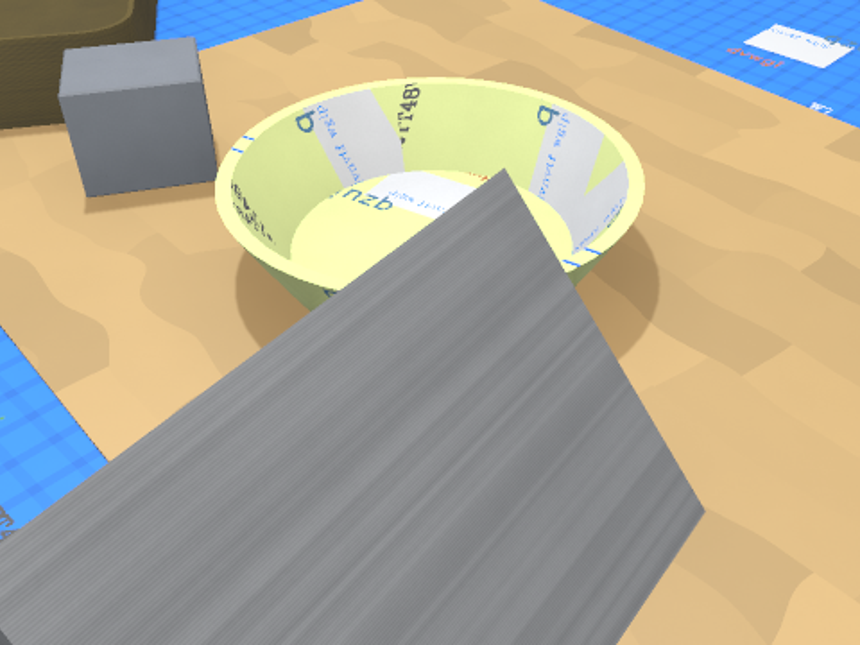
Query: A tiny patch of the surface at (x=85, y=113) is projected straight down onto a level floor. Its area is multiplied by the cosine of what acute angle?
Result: 90°
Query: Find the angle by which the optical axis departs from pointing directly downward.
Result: 51°
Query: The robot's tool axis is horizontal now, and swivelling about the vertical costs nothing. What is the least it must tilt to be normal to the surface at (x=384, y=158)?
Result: 30°
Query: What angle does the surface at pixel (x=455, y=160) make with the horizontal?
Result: 60°
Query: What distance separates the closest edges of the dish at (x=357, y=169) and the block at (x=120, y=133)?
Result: 0.024 metres
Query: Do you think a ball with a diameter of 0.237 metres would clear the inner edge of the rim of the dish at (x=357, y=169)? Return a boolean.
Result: false
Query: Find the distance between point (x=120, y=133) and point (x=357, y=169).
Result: 0.081 metres
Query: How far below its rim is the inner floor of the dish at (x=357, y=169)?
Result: 0.027 metres
